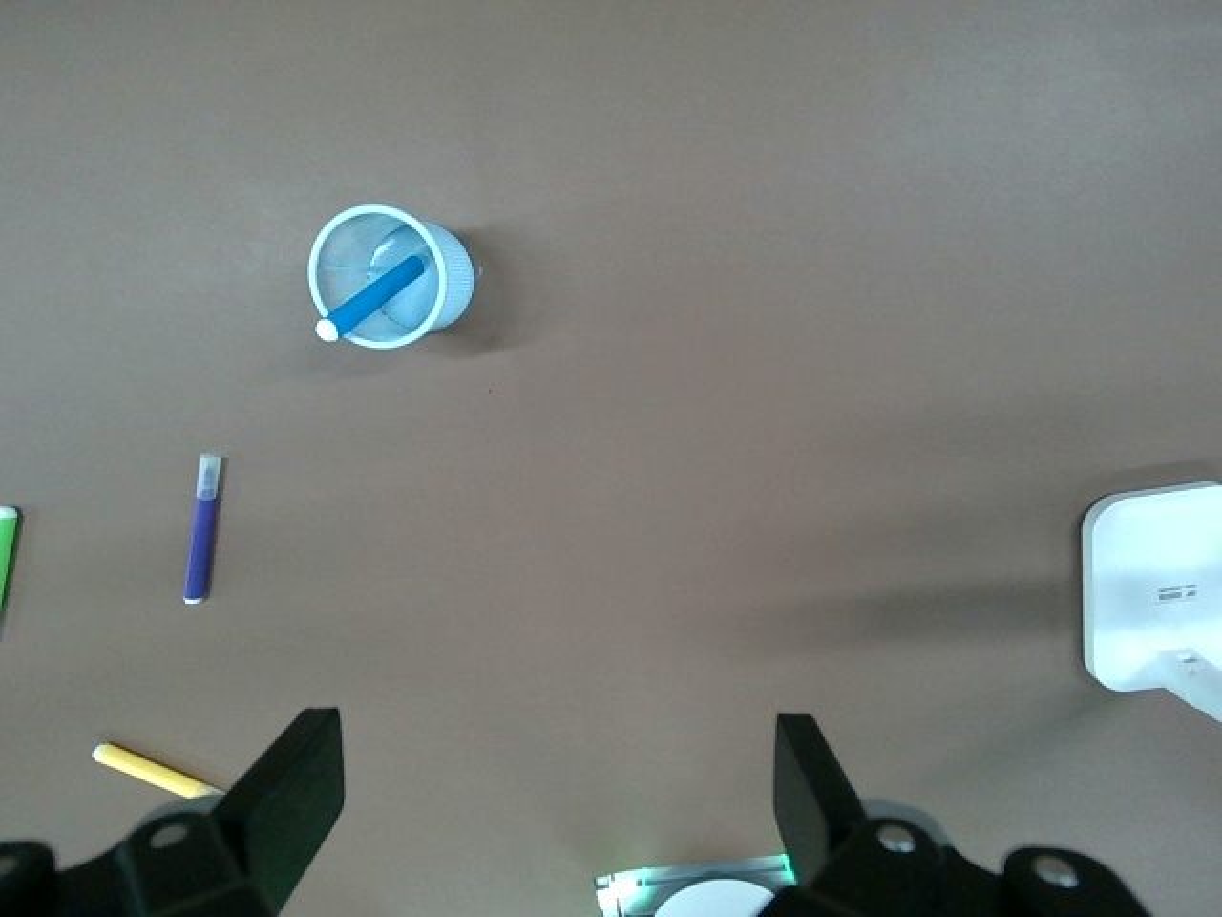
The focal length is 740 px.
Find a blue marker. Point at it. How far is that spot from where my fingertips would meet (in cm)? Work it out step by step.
Where the fingertips would meet: pixel (567, 730), depth ≈ 16.4 cm
Blue marker: pixel (197, 583), depth ≈ 62.4 cm
Forward = object depth - fingertip depth = 62.4 - 16.4 = 46.0 cm
Right of the fingertips ≈ -34.5 cm
Down from the fingertips ≈ 4.4 cm
Total distance = √(forward² + right² + down²) = √(46.0² + (-34.5)² + 4.4²) = 57.7 cm
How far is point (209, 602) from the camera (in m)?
0.636
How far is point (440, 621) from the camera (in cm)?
63.1
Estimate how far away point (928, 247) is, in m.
0.545
